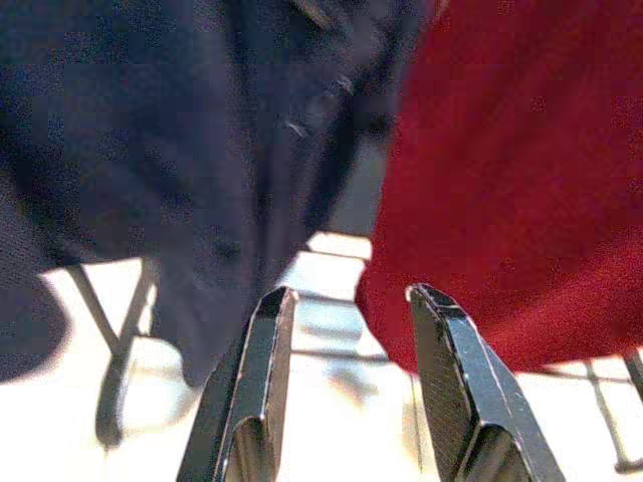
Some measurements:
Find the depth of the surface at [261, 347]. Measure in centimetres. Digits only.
7.8
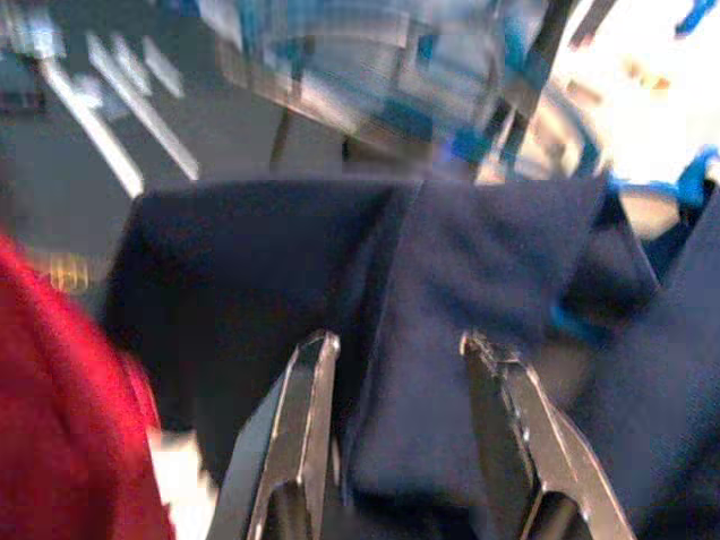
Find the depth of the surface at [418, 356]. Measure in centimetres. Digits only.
11.1
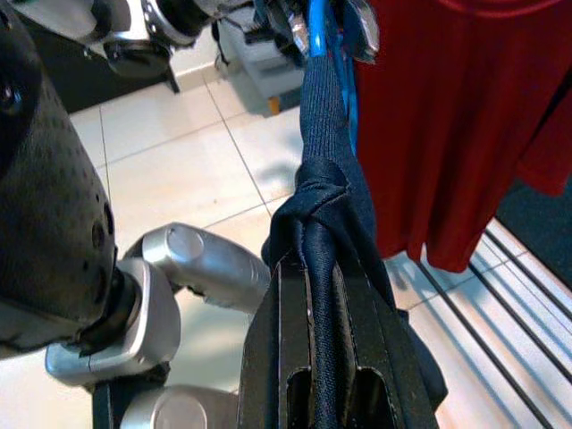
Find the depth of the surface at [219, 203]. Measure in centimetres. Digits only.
125.4
